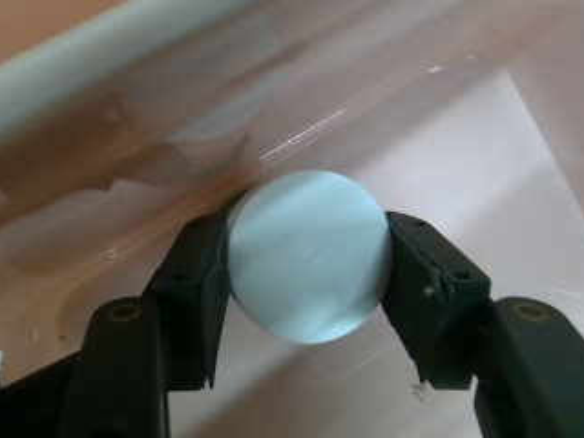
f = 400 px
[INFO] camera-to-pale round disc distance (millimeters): 91
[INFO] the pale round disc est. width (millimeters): 38
